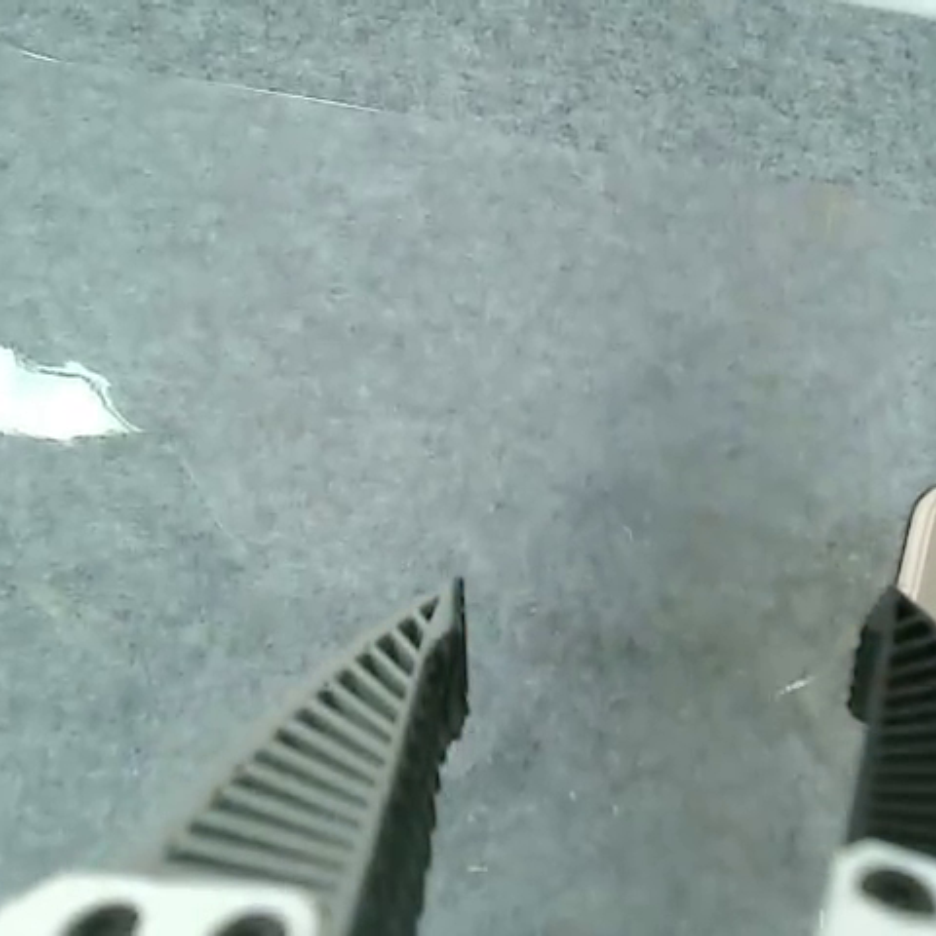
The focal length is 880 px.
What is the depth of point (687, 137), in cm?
32.9
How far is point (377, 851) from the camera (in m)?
0.083
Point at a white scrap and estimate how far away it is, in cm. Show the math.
Pixel: (38, 396)
Edge pixels: (50, 439), (54, 365)
Size in the image = sqrt((54 - 50)**2 + (439 - 365)**2) = 74 px
Actual size ~ 2.3 cm
Depth = focal length * actual size / size in the image = 880 * 2.3 / 74 = 27.4 cm
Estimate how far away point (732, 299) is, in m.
0.310
